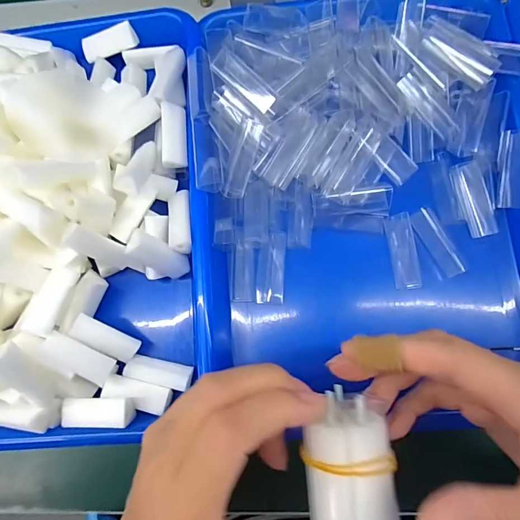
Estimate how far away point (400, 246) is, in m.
0.275
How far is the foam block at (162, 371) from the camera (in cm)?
26.9
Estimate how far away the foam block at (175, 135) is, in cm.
28.4
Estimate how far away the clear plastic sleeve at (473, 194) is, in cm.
27.3
